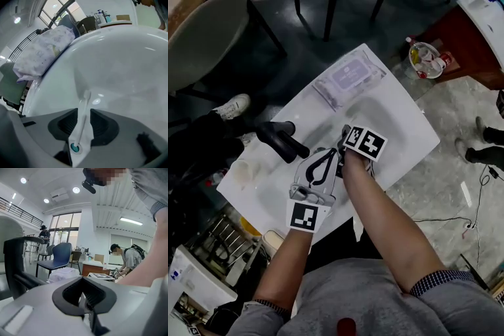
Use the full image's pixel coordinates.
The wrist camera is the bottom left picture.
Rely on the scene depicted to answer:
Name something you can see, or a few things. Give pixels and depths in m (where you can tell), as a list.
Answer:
- blue chair (59, 254): 0.962 m
- person (129, 258)

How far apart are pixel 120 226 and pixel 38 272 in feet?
14.841

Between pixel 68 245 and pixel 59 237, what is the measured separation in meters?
4.183

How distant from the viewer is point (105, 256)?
3.446 m

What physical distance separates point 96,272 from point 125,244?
370.1 cm

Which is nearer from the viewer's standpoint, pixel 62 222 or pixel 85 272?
pixel 85 272

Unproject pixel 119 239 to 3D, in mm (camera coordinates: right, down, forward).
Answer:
(2550, -889, 3394)

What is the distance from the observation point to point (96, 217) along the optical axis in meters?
2.158

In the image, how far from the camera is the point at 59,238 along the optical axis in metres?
4.457

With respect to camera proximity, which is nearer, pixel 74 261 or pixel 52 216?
pixel 74 261

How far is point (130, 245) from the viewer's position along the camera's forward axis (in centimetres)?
320.2

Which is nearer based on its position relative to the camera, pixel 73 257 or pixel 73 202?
pixel 73 257

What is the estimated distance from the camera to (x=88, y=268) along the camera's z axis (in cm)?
101.4

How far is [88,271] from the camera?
101.9 centimetres

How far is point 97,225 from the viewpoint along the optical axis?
3286mm

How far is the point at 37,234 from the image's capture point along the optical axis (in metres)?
4.573

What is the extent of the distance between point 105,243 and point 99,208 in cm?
228.9

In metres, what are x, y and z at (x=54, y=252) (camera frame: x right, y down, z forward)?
(-0.594, 0.019, 0.978)
